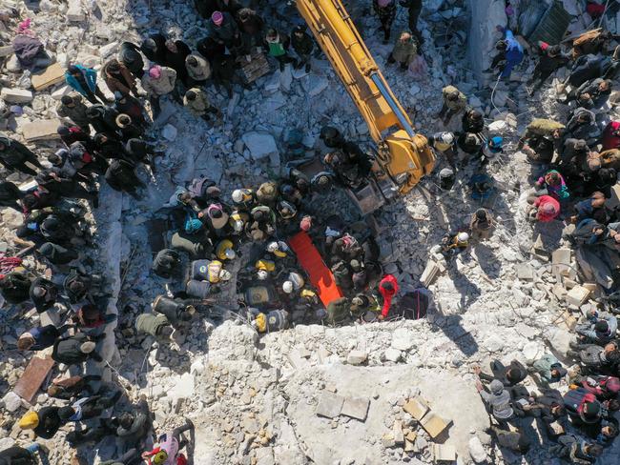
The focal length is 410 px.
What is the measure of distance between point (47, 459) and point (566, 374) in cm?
1086

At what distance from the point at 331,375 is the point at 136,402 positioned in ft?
14.0

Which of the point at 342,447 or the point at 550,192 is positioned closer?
the point at 342,447

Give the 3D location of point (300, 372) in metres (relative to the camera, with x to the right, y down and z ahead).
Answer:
(-0.19, 2.98, 8.64)

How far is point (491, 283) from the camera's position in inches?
385

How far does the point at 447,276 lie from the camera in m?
10.1

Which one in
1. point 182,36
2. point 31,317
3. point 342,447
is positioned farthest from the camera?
point 182,36

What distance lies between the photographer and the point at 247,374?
8.66 m

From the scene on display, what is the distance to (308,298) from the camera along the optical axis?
10.5 m

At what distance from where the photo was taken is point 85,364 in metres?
8.97

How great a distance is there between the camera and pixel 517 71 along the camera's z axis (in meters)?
11.2

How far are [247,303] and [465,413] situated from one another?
5.47 meters

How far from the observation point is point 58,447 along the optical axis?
8.41 m

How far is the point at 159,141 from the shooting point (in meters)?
10.5

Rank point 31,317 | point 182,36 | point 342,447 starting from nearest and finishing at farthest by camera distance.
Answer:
1. point 342,447
2. point 31,317
3. point 182,36

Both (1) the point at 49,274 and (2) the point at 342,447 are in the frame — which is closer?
(2) the point at 342,447

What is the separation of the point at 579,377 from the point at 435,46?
9.01 metres

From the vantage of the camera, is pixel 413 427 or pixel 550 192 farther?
pixel 550 192

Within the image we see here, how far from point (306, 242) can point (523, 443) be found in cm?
623

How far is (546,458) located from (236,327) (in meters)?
6.86

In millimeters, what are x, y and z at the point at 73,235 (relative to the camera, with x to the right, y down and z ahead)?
(-5388, 76, 9258)

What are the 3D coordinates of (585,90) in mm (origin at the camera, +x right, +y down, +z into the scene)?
(6673, -3458, 9836)

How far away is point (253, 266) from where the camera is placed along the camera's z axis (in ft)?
34.4
